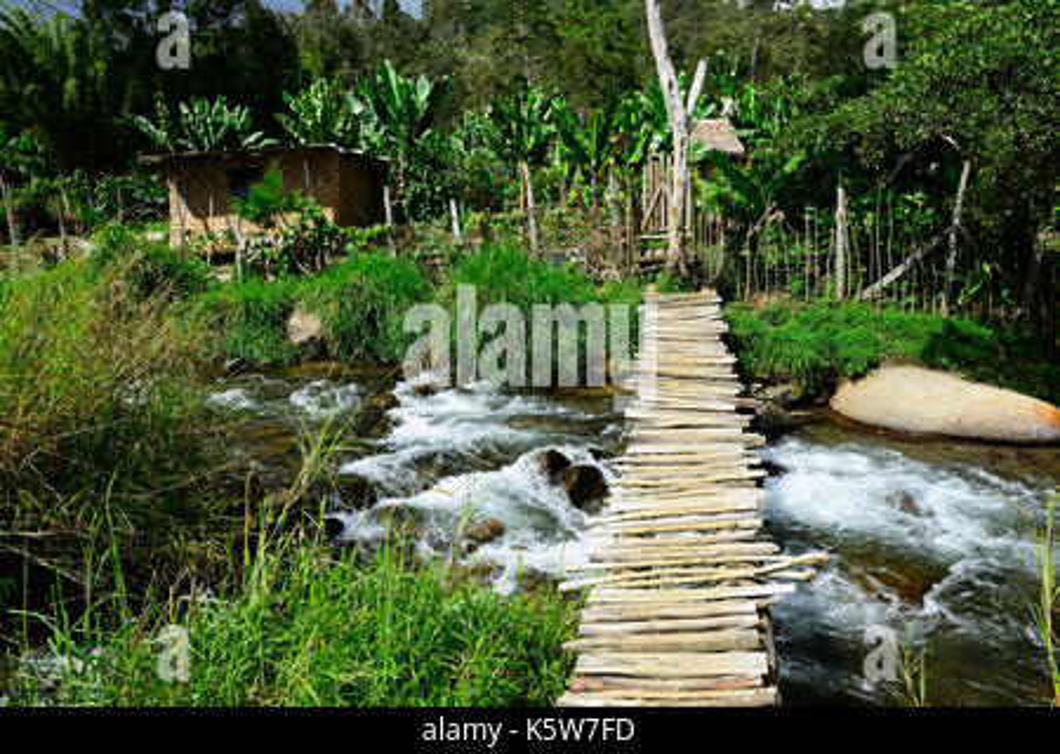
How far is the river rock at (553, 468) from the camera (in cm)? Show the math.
Endpoints: (537, 464), (571, 464)
Real size ≈ 26.5 cm
Size in pixels = 571 - 537 = 34 px
Focal length ≈ 710 px
Depth = focal length * real size / size in pixels = 710 * 26.5 / 34 = 553.4 cm
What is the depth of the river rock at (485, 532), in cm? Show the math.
Endpoints: (464, 540), (503, 524)
Real size ≈ 27.4 cm
Size in pixels = sqrt((503 - 464)^2 + (540 - 524)^2) = 42 px
Depth = focal length * real size / size in pixels = 710 * 27.4 / 42 = 463.2 cm
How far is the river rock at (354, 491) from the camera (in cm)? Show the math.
Endpoints: (333, 491), (377, 491)
Real size ≈ 34.2 cm
Size in pixels = 377 - 333 = 44 px
Depth = focal length * real size / size in pixels = 710 * 34.2 / 44 = 551.9 cm
